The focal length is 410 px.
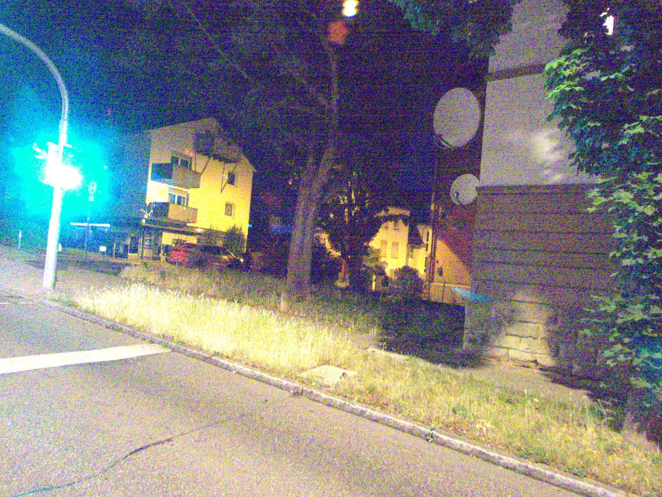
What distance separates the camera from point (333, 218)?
24.5 m

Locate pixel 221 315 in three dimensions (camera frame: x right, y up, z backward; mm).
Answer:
(-2024, -1192, -7529)

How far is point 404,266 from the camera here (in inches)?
1594

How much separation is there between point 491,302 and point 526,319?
0.61 meters

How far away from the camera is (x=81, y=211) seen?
110 ft

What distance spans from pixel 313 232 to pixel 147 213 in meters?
21.0

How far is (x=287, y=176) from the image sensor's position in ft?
75.7

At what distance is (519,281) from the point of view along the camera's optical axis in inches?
273

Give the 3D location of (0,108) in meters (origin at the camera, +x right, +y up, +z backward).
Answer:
(-18.22, 7.39, -22.58)

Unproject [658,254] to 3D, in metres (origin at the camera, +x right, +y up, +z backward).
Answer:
(2.92, -0.05, -3.67)

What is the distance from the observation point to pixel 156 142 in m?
29.7

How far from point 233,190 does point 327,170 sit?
26.5 metres

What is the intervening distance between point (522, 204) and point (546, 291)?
1.45m

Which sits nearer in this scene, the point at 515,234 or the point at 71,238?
the point at 515,234

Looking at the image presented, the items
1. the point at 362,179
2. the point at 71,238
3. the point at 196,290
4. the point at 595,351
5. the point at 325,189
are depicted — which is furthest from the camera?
the point at 71,238

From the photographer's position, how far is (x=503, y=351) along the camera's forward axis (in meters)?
6.95

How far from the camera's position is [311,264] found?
39.9ft

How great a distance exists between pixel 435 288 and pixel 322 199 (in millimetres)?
11847

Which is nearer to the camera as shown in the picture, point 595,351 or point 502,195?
point 595,351

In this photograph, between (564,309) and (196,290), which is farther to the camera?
(196,290)

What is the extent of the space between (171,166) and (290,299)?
22.8 m

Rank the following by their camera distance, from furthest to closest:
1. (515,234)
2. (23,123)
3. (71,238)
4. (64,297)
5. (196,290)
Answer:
(71,238) > (23,123) > (196,290) > (64,297) > (515,234)

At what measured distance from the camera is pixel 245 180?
124ft
